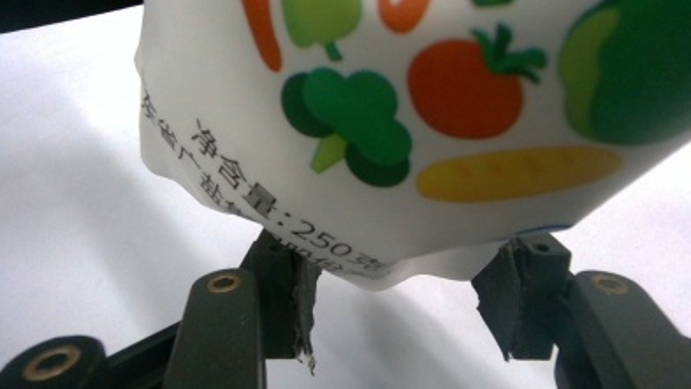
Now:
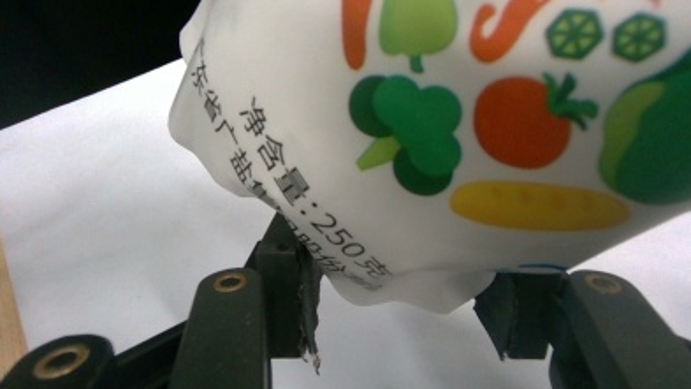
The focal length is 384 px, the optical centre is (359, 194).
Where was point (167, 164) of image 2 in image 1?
[117, 125]
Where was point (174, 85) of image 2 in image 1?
[137, 33]
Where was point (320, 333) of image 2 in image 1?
hidden
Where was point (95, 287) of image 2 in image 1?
[6, 263]
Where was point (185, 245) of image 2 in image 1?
[125, 224]
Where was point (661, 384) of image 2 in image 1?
on the gripper
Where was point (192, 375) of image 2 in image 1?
on the gripper
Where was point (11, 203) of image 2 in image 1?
out of view
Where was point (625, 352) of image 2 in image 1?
on the gripper
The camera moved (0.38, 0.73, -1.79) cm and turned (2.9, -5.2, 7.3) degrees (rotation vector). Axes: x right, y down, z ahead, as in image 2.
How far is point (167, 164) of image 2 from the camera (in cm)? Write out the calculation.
Same point in image 1: (117, 125)
Lens distortion: small
Corrected for the turn = (117, 125) rotated by (-2.9, 5.2, -7.3) degrees = (159, 175)
Shift in y = 175 − 164 = 11 px
Pixels from centre = 175 − 194 = -19 px
Depth = (focal length × move down − pixels from centre × move ahead) ÷ shift = (384 × 0.73 − (-19) × (-1.79)) ÷ 11 = (280.32 − 34.01) ÷ 11 = 246.31 ÷ 11 = 22.4 cm
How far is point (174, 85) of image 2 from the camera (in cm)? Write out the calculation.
Same point in image 1: (137, 33)
Lens distortion: small
Corrected for the turn = (137, 33) rotated by (-2.9, 5.2, -7.3) degrees = (169, 88)
Shift in x = 169 − 174 = -5 px, too small to triangulate
Depth ≈ 31.5 cm
